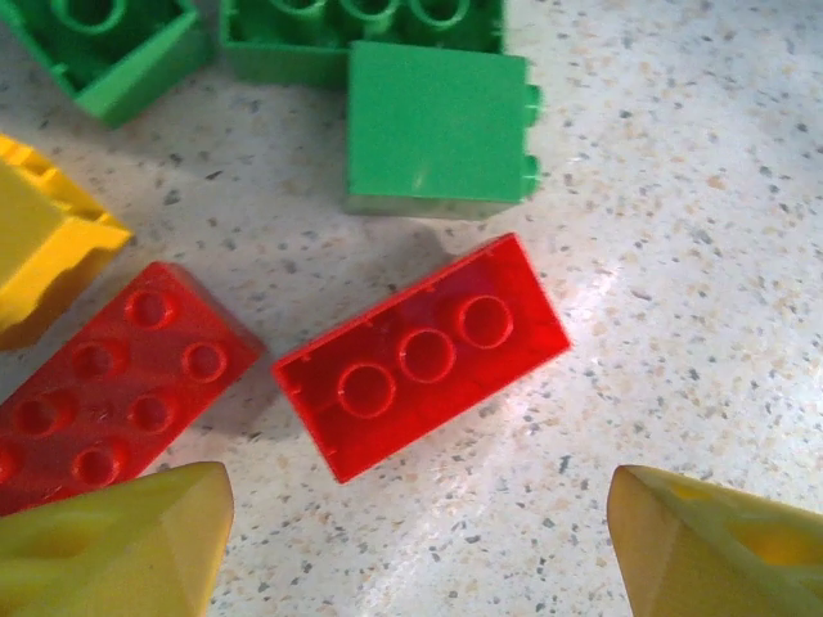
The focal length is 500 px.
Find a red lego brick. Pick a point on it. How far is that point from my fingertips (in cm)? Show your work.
Where the fingertips would meet: at (418, 491), depth ≈ 9.3 cm
Red lego brick: at (392, 373), depth ≈ 11.9 cm
Ahead = object depth - fingertip depth = 11.9 - 9.3 = 2.6 cm
Right of the fingertips ≈ -0.6 cm
Down from the fingertips ≈ -1.9 cm
Total distance = √(ahead² + right² + down²) = √(2.6² + (-0.6)² + (-1.9)²) = 3.3 cm
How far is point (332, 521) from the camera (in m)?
0.137
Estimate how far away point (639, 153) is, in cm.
14.6
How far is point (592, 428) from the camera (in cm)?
14.7
